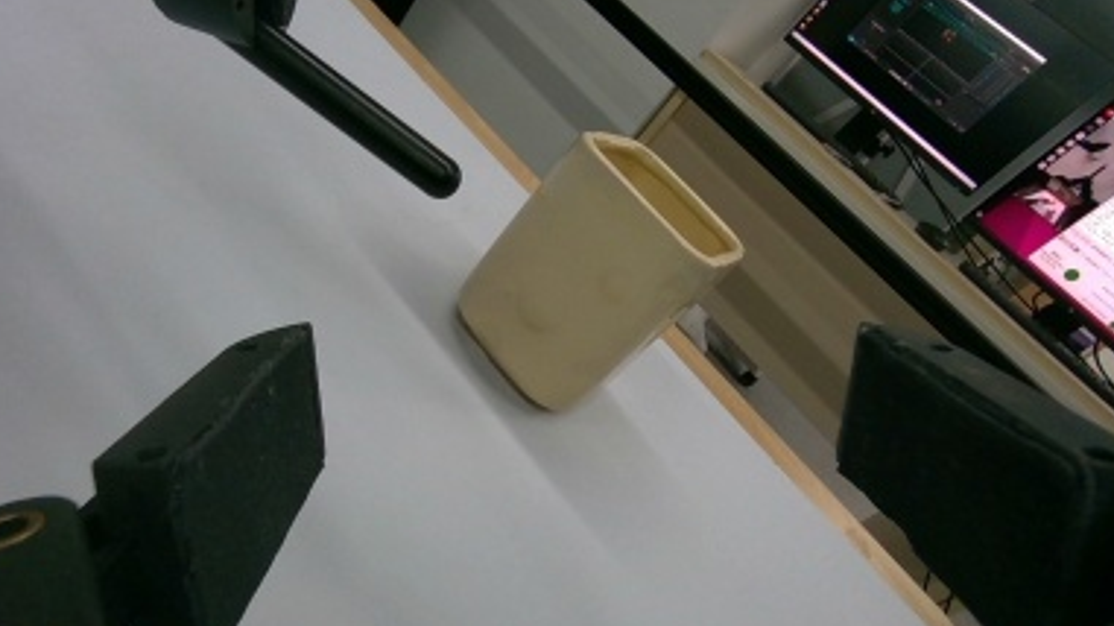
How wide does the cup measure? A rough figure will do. About 8 cm across.
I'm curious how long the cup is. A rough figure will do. About 13 cm.
